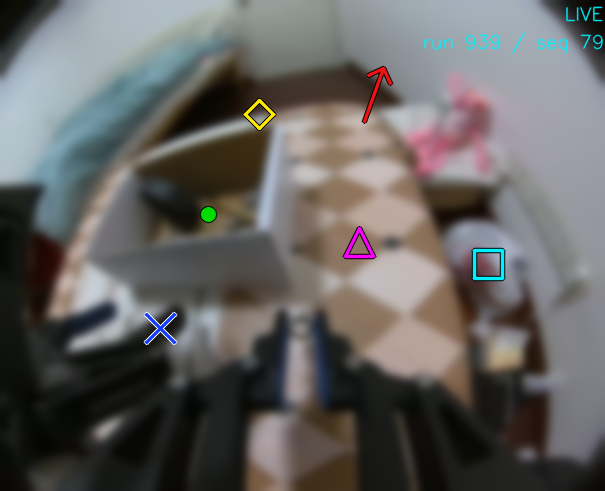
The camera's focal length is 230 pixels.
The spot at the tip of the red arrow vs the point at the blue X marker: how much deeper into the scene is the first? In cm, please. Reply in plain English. The depth of the spot at the tip of the red arrow minus the depth of the point at the blue X marker comes out to 95.0 centimeters.
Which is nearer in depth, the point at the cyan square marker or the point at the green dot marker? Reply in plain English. Out of the point at the cyan square marker and the point at the green dot marker, closest to the camera is the point at the green dot marker.
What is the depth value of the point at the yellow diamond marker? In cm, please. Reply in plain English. As far as I can tell, the point at the yellow diamond marker is 130.2 centimeters from the camera.
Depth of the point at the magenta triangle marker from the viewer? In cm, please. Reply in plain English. The distance from the camera to the point at the magenta triangle marker is 18.4 centimeters.
